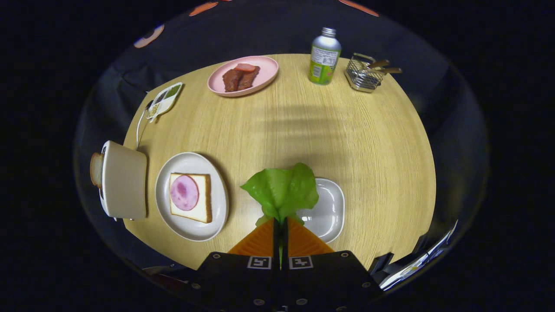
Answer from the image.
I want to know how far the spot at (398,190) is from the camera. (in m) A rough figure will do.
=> Approximately 0.23 meters.
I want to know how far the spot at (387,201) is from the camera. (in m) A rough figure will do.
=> Approximately 0.23 meters.
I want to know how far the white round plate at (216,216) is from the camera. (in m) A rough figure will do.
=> Approximately 0.24 meters.
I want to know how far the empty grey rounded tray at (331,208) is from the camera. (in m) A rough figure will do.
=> Approximately 0.23 meters.
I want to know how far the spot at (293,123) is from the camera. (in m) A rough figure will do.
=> Approximately 0.28 meters.
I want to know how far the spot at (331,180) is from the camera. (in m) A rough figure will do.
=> Approximately 0.24 meters.
